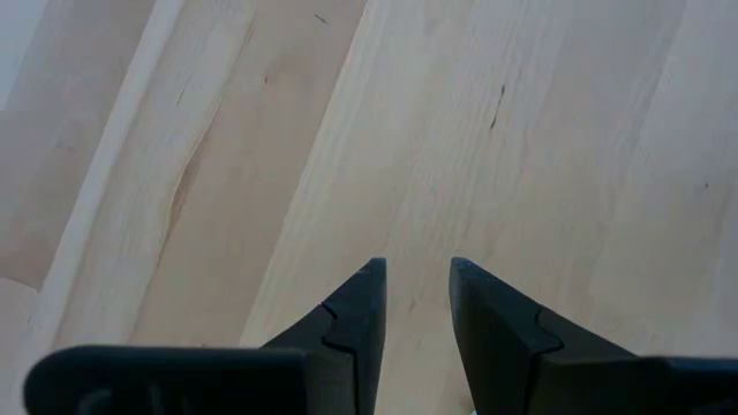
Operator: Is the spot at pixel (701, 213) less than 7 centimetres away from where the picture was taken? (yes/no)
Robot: no
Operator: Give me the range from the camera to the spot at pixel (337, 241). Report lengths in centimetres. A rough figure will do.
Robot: 17 centimetres
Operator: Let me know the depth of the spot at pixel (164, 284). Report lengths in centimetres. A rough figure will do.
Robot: 17 centimetres
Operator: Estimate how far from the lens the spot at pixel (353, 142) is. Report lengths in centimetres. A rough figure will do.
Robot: 18 centimetres
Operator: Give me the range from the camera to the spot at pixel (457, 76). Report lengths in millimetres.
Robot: 178 millimetres
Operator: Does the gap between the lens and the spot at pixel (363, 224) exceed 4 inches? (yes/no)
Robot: yes
